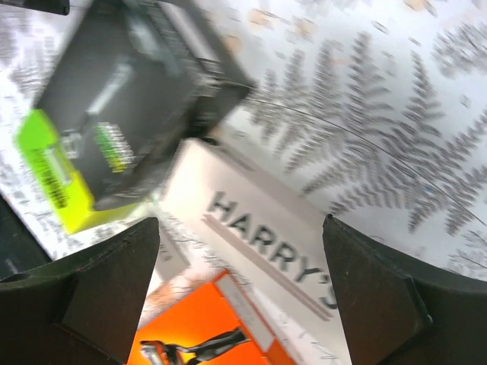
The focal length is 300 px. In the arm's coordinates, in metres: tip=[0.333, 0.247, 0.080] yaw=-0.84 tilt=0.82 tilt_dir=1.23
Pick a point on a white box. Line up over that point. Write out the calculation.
White box: at (264, 230)
Going straight down, the gripper lands at: (264, 211)
Error right in the image ≈ 0.001 m
Error up in the image ≈ -0.011 m
Image right, in the arm's axes = (cos(yaw), sin(yaw)) = (cos(-0.84), sin(-0.84)) = (0.667, -0.745)
Image up, in the arm's axes = (-sin(yaw), cos(yaw)) = (0.745, 0.667)
Move = error right × image right + error up × image up = 0.001 × (0.667, -0.745) + (-0.011) × (0.745, 0.667) = (-0.008, -0.008) m
New position = tip + move = (0.333, 0.247) + (-0.008, -0.008) = (0.325, 0.239) m
Distance to move = √((-0.008)² + (-0.008)²) = 0.011 m
Lined up to begin with (within 0.02 m)? 0.011 < 0.02, so yes
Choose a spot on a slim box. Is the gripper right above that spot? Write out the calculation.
Slim box: at (146, 77)
Going straight down, the gripper lands at: (264, 211)
Error right in the image ≈ -0.064 m
Error up in the image ≈ 0.077 m
Image right, in the arm's axes = (cos(yaw), sin(yaw)) = (cos(-0.84), sin(-0.84)) = (0.667, -0.745)
Image up, in the arm's axes = (-sin(yaw), cos(yaw)) = (0.745, 0.667)
Move = error right × image right + error up × image up = -0.064 × (0.667, -0.745) + 0.077 × (0.745, 0.667) = (0.015, 0.099) m
New position = tip + move = (0.333, 0.247) + (0.015, 0.099) = (0.348, 0.346) m
Distance to move = √(0.015² + 0.099²) = 0.100 m
Lined up (within 0.02 m)? 0.100 ≥ 0.02, so no
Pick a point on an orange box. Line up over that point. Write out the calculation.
Orange box: at (214, 327)
Going straight down, the gripper lands at: (264, 211)
Error right in the image ≈ -0.046 m
Error up in the image ≈ -0.100 m
Image right, in the arm's axes = (cos(yaw), sin(yaw)) = (cos(-0.84), sin(-0.84)) = (0.667, -0.745)
Image up, in the arm's axes = (-sin(yaw), cos(yaw)) = (0.745, 0.667)
Move = error right × image right + error up × image up = -0.046 × (0.667, -0.745) + (-0.100) × (0.745, 0.667) = (-0.105, -0.032) m
New position = tip + move = (0.333, 0.247) + (-0.105, -0.032) = (0.228, 0.215) m
Distance to move = √((-0.105)² + (-0.032)²) = 0.110 m
Lined up to begin with (within 0.02 m)? 0.110 ≥ 0.02, so no
